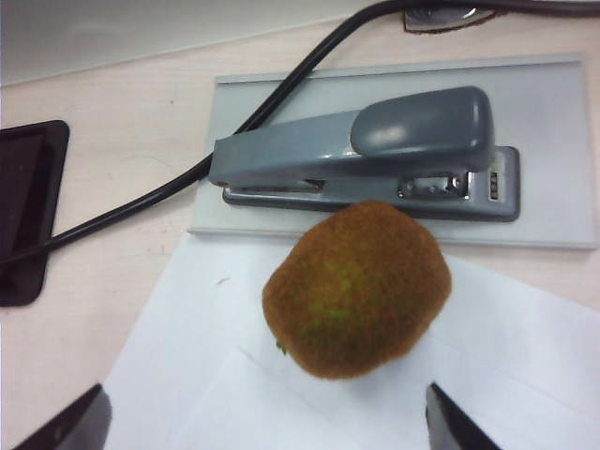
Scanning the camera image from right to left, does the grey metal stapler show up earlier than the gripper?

yes

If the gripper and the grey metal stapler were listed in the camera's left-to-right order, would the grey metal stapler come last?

yes

